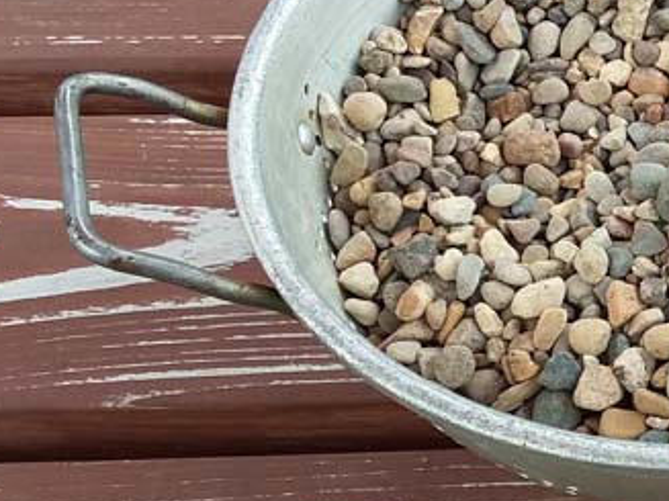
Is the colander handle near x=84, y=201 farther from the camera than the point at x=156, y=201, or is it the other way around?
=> The point at x=156, y=201
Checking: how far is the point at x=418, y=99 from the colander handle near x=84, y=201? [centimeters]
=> 14.1 centimeters
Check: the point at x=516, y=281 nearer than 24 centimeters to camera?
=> No
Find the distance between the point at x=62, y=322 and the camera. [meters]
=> 0.616 meters
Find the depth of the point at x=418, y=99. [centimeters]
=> 59.2 centimeters
